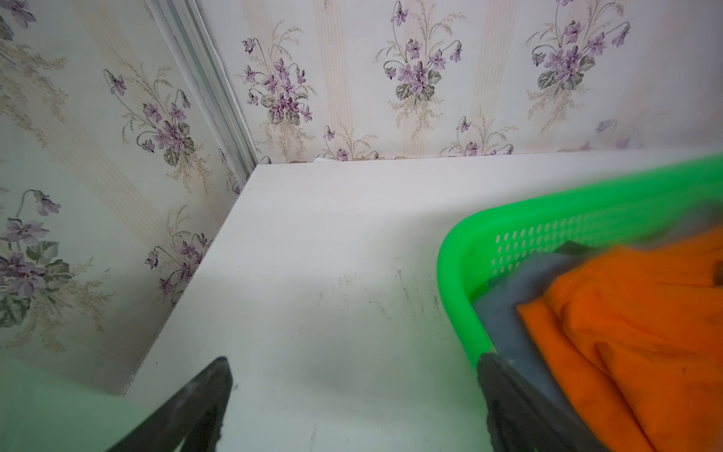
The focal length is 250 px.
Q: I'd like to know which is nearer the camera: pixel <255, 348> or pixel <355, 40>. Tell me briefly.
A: Pixel <255, 348> is the nearer one.
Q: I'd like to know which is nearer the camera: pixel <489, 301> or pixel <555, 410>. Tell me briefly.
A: Pixel <555, 410> is the nearer one.
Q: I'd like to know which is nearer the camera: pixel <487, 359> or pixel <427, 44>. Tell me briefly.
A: Pixel <487, 359> is the nearer one.
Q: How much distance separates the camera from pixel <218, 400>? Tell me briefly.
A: Somewhere near 3.4 inches.
